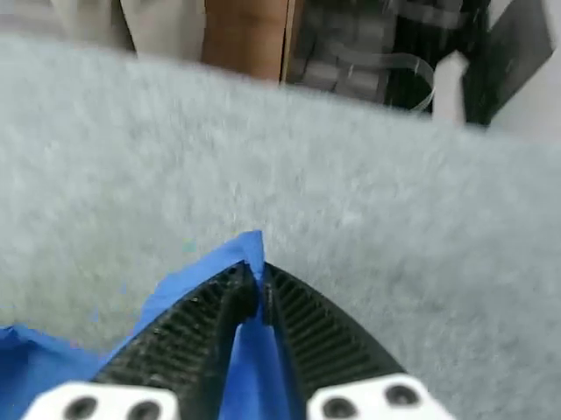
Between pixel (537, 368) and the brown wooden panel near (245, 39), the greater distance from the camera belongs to the brown wooden panel near (245, 39).
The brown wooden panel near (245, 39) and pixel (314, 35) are 22 cm apart.
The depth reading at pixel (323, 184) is 30 cm.
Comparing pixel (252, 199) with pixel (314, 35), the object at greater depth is pixel (314, 35).
